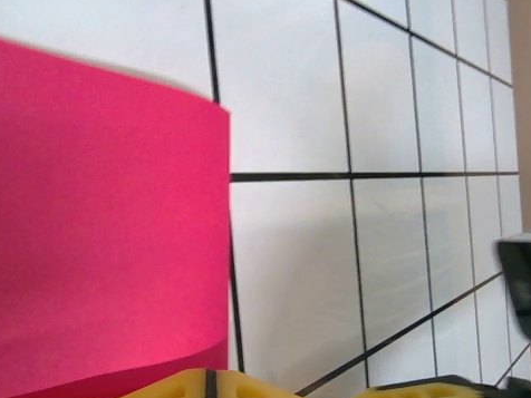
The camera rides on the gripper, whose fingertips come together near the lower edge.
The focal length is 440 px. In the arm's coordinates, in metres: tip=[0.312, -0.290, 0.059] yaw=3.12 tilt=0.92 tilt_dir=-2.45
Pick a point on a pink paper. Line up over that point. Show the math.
Pink paper: pixel (85, 293)
Spot straight below the gripper: (88, 355)
Error right in the picture ≈ -0.002 m
Error up in the picture ≈ 0.019 m
Picture right, in the arm's axes = (cos(yaw), sin(yaw)) = (cos(3.12), sin(3.12)) = (-1.000, 0.022)
Picture up, in the arm's axes = (-sin(yaw), cos(yaw)) = (-0.022, -1.000)
Move = error right × picture right + error up × picture up = -0.002 × (-1.000, 0.022) + 0.019 × (-0.022, -1.000) = (0.002, -0.019) m
New position = tip + move = (0.312, -0.290) + (0.002, -0.019) = (0.314, -0.309) m
Distance to move = √(0.002² + (-0.019)²) = 0.019 m
Lined up before the move (within 0.02 m)? 0.019 < 0.02, so yes
